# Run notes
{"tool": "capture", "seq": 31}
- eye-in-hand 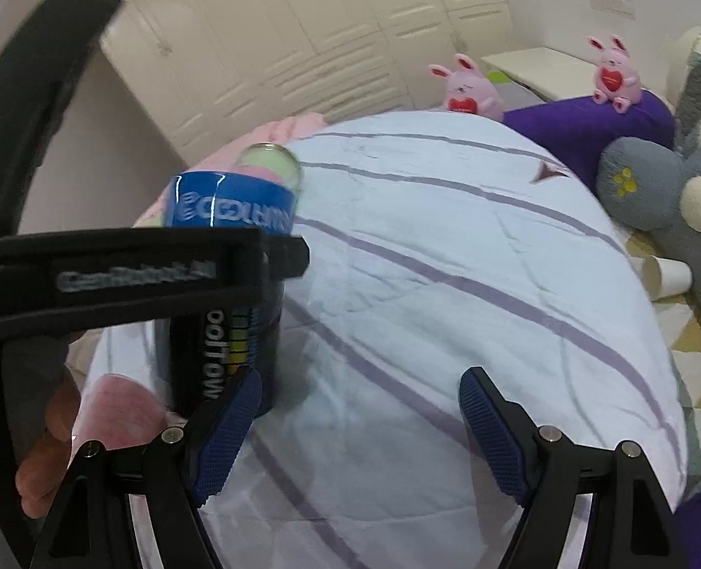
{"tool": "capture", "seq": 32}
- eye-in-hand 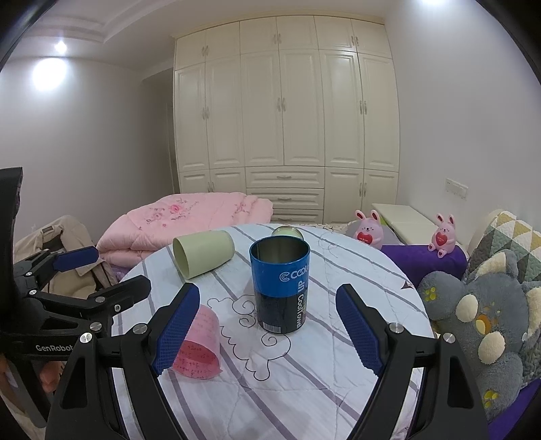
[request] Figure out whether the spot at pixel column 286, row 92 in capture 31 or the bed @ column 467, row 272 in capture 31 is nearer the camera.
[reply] The bed @ column 467, row 272 in capture 31 sits closer.
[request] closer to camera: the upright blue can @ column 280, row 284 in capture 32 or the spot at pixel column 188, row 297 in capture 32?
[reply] Should be the spot at pixel column 188, row 297 in capture 32.
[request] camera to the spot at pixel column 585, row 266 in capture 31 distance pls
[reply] Estimated at 12.3 cm.
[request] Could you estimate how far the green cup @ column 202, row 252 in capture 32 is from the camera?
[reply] 35.0 cm.
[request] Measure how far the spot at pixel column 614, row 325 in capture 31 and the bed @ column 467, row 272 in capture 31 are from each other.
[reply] My estimate is 8.0 cm.
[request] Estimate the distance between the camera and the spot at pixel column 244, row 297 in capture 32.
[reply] 31.1 cm.
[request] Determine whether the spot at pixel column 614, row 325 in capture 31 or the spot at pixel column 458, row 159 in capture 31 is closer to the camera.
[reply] The nearer one is the spot at pixel column 614, row 325 in capture 31.
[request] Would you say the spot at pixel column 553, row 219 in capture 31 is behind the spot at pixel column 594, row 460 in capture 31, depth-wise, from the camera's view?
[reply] yep
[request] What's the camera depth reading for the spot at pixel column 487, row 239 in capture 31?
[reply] It's about 16.1 cm away.
